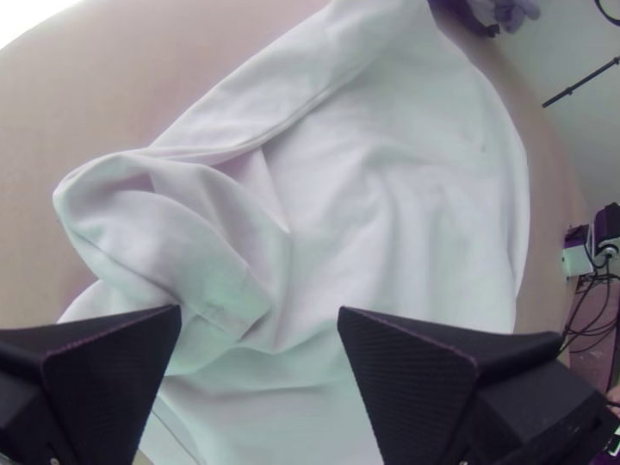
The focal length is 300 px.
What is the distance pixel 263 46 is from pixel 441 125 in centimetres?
18.4

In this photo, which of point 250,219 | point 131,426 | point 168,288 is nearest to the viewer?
point 131,426

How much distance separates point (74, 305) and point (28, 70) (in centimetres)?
23.2

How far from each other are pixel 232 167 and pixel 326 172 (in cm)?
6.4

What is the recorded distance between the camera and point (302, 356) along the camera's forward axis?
170 millimetres

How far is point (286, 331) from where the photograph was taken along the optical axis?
0.538ft

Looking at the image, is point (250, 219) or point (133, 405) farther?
point (250, 219)

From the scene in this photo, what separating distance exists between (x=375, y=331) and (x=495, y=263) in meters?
0.215

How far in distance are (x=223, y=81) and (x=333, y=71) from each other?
0.090 m

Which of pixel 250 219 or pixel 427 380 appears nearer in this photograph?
pixel 427 380

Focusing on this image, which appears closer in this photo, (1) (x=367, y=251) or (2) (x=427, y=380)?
(2) (x=427, y=380)

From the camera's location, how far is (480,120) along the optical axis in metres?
0.282

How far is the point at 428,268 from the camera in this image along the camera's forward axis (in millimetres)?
213

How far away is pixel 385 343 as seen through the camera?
82 millimetres

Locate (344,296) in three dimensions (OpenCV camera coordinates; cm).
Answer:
(2.2, 3.9, 17.9)

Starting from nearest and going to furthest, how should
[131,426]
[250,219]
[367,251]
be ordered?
1. [131,426]
2. [250,219]
3. [367,251]

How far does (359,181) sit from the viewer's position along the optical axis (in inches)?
8.00

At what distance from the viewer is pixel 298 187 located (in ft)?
0.642

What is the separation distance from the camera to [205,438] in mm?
150

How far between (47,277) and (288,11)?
331 millimetres

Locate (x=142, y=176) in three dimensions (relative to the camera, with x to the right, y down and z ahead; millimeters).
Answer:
(-64, -22, 101)

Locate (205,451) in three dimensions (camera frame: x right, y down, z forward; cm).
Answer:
(-6.3, 14.7, 14.9)

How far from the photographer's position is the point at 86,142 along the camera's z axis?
16.3 cm
